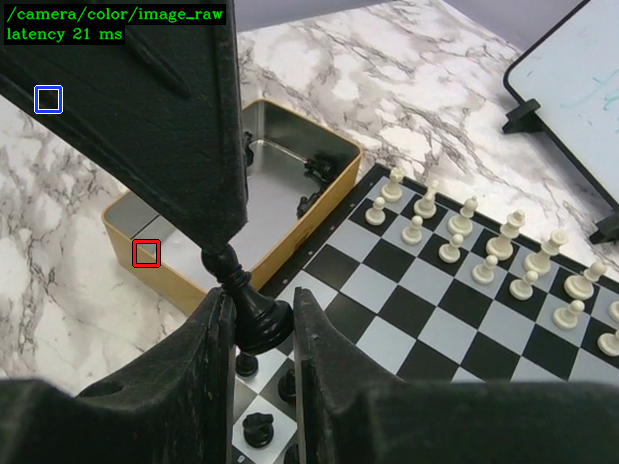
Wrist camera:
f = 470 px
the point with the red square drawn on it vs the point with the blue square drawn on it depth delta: 0.217 meters
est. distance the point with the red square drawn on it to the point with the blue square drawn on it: 0.228 meters
